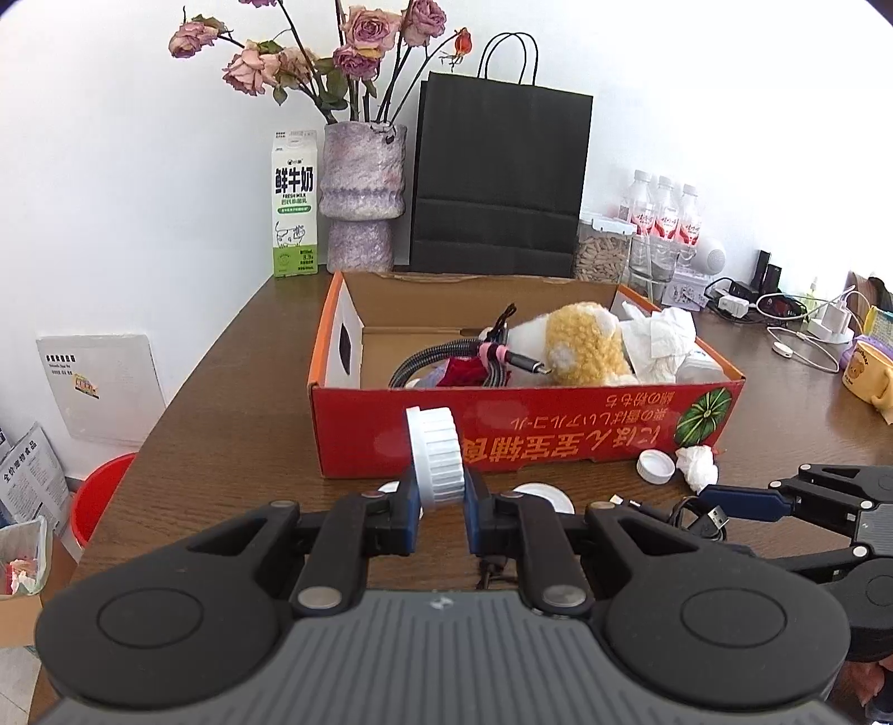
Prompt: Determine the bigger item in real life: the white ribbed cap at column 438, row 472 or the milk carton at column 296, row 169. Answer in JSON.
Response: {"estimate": "milk carton"}

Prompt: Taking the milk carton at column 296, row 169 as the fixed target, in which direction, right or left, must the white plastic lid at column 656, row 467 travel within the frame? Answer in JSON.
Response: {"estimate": "left"}

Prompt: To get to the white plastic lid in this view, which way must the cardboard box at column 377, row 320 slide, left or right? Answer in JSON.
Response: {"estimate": "right"}

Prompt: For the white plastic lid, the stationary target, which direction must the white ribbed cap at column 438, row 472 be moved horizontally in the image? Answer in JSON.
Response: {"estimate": "right"}

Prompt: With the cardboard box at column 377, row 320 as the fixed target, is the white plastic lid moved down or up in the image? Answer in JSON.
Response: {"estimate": "up"}

